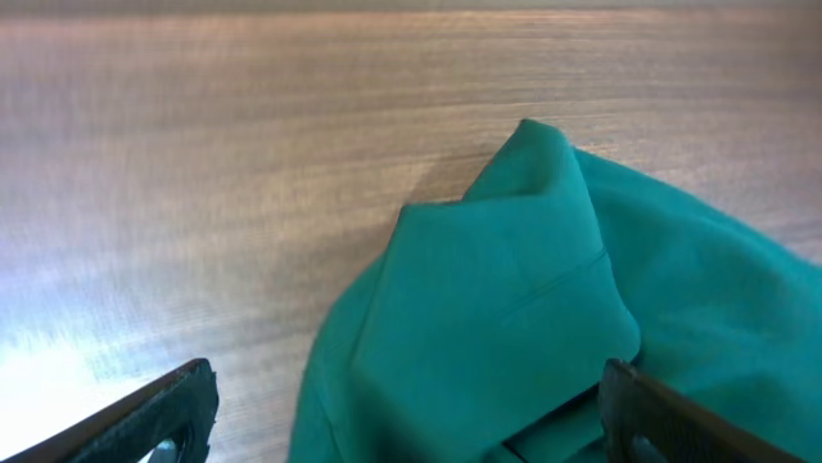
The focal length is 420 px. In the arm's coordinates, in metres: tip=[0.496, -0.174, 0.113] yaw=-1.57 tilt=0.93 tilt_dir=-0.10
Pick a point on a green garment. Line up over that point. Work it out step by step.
Green garment: at (543, 277)
Going straight down, the gripper lands at: (382, 402)
Gap right in the image ≈ 0.059 m
Gap up in the image ≈ 0.045 m
Image right, in the arm's axes = (cos(yaw), sin(yaw)) = (cos(-1.57), sin(-1.57)) = (0.001, -1.000)
Image up, in the arm's axes = (-sin(yaw), cos(yaw)) = (1.000, 0.001)
Move = gap right × image right + gap up × image up = 0.059 × (0.001, -1.000) + 0.045 × (1.000, 0.001) = (0.045, -0.059) m
New position = tip + move = (0.496, -0.174) + (0.045, -0.059) = (0.541, -0.233) m
Distance to move = √(0.045² + (-0.059)²) = 0.074 m
Lined up to begin with (within 0.02 m)? 0.074 ≥ 0.02, so no
